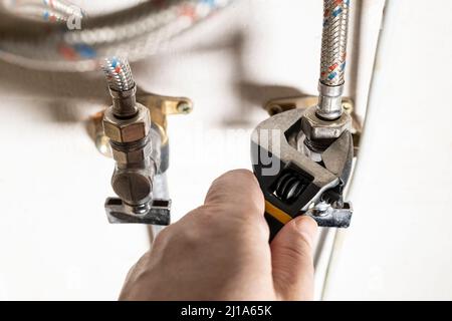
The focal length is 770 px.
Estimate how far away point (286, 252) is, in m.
0.404
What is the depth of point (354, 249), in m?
0.517
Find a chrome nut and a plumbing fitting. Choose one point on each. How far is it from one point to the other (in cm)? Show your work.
Chrome nut: pixel (323, 125), depth: about 40.1 cm
Plumbing fitting: pixel (133, 152), depth: about 41.2 cm
Difference in the image plane: about 10.2 cm
Depth difference = 41.2 - 40.1 = 1.1 cm
Total distance = sqrt(difference in the image plane^2 + depth difference^2) = sqrt(10.2^2 + 1.1^2) = 10.3 cm
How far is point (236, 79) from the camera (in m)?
0.423
